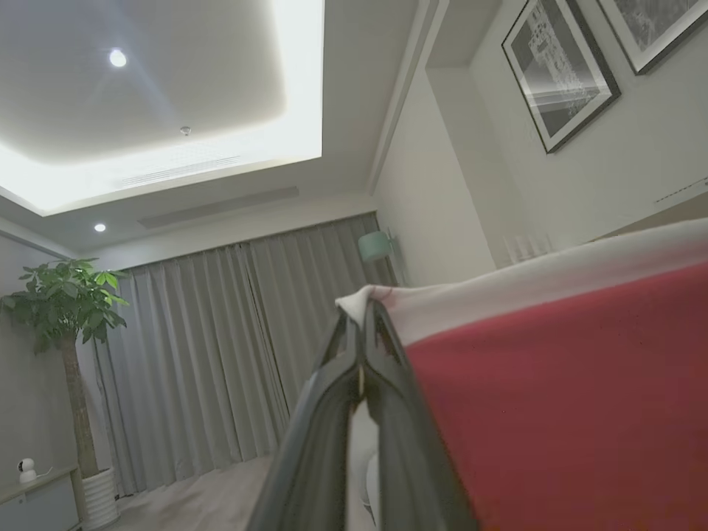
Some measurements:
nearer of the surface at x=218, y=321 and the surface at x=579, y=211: The surface at x=579, y=211
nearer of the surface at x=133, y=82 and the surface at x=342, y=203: The surface at x=133, y=82
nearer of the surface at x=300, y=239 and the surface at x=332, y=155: The surface at x=332, y=155
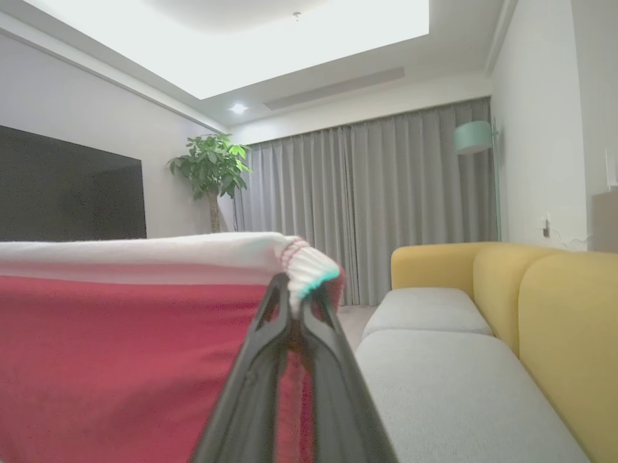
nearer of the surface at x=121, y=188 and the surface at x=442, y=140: The surface at x=121, y=188
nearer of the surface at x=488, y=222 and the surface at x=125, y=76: The surface at x=125, y=76
